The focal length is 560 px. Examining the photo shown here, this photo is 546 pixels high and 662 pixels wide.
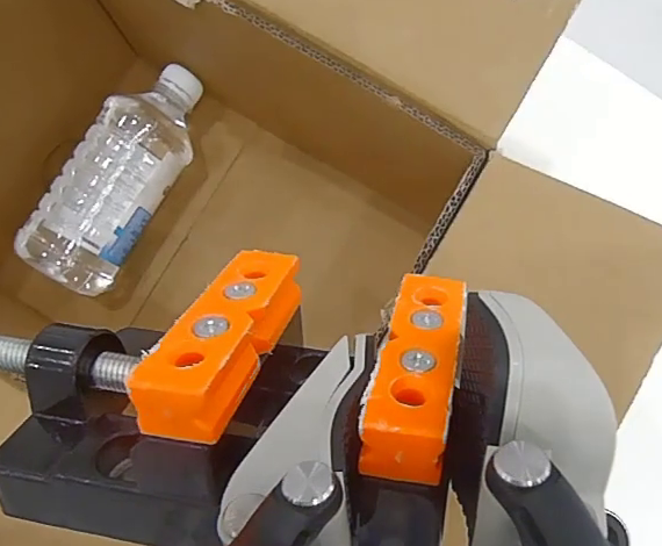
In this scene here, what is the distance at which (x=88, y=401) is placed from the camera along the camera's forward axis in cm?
13.1

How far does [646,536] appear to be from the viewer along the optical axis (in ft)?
1.325

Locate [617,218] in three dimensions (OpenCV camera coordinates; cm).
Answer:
(14.3, -2.5, 26.7)

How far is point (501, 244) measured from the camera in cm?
28.4

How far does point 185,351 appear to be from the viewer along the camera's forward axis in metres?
0.117

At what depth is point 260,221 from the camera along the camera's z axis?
0.478 meters

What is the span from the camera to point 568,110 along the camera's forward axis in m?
0.466

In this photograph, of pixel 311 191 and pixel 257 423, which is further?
pixel 311 191

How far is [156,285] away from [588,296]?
1.106 ft

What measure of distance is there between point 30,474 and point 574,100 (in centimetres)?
47.6

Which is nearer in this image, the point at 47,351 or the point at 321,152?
the point at 47,351

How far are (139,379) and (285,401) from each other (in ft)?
0.094

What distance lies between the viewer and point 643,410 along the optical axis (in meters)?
0.420

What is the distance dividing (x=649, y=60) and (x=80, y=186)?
1.179 metres

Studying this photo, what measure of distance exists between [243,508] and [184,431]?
0.093 feet

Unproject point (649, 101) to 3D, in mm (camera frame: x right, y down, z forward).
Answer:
(275, -146, 459)

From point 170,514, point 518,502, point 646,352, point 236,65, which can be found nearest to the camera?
point 518,502

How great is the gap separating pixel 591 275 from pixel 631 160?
0.248 metres

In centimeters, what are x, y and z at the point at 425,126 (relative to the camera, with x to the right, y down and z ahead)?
(5.2, -7.8, 31.4)

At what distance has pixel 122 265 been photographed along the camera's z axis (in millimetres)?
477

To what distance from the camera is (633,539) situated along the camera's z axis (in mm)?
404

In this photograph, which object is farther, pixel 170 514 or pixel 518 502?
pixel 170 514

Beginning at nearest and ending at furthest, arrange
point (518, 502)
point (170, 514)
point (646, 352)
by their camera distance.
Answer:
point (518, 502), point (170, 514), point (646, 352)
